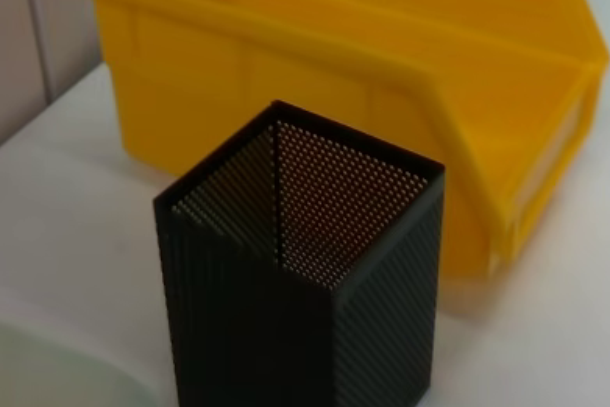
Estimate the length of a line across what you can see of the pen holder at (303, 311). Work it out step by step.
Real size ≈ 9.7 cm
Opposite edges: (161, 268), (439, 268)
Size in pixels = 439 - 161 = 278 px
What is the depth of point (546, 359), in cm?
38.4
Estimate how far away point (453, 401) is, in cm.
37.0
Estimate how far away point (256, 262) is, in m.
0.287
